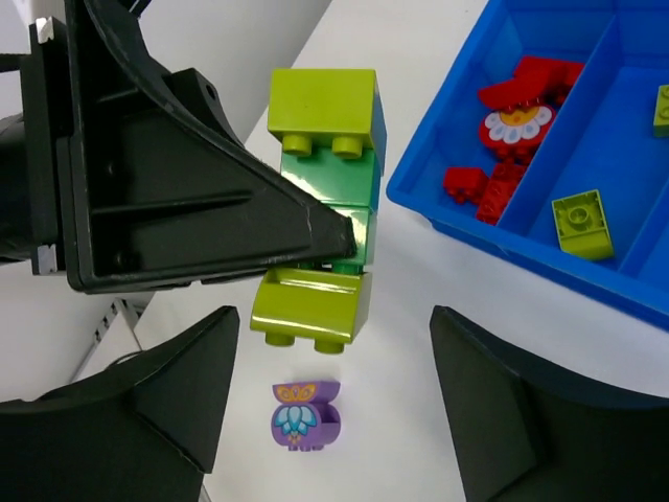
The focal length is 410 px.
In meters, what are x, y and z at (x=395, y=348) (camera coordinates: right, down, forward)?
(0.050, 0.086, 0.382)

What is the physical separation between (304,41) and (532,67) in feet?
1.610

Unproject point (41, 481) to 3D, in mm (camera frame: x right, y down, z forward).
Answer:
(-41, 30, 55)

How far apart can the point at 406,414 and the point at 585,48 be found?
34.1 centimetres

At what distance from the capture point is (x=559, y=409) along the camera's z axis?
6.3 cm

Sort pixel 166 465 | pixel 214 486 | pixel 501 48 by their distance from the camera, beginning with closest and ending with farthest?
pixel 166 465, pixel 501 48, pixel 214 486

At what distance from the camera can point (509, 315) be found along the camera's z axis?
1.085 ft

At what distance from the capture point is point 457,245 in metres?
0.377

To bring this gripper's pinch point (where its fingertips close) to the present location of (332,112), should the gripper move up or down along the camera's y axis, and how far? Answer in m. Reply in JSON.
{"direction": "up", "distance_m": 0.063}

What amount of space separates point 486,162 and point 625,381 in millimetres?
207

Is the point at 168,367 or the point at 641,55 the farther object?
the point at 641,55

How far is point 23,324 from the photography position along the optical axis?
676 millimetres

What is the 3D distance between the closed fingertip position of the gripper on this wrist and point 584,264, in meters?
0.165

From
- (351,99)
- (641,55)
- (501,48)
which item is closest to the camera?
(351,99)

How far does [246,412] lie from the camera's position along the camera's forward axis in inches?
18.55

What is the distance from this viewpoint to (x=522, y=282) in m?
0.333

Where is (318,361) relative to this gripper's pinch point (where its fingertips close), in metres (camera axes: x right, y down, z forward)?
(-0.022, 0.089, 0.283)

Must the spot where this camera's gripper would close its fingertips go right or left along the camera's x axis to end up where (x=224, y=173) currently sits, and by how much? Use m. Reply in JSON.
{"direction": "left", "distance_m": 0.035}

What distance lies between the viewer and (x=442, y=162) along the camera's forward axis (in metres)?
0.359

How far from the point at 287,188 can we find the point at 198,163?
32mm

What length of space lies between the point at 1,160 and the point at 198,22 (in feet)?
1.864

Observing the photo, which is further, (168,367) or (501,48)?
(501,48)

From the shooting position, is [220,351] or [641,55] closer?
[220,351]

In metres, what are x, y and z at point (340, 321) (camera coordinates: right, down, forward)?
(-0.001, 0.019, 0.121)

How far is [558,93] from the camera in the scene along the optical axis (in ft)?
1.088

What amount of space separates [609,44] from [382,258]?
0.835ft

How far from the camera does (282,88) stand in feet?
0.401
